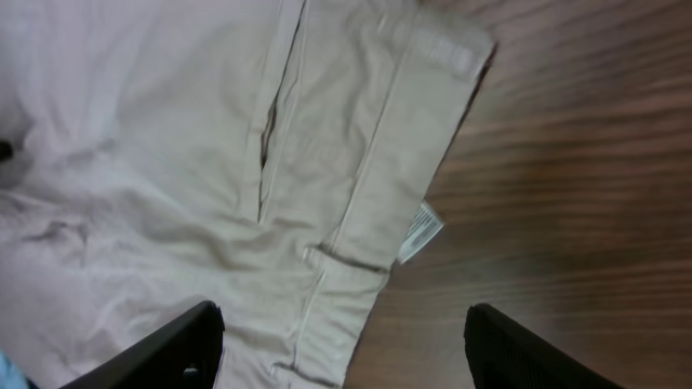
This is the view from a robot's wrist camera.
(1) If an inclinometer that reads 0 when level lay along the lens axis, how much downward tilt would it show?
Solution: ~63°.
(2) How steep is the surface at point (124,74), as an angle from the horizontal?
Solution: ~2°.
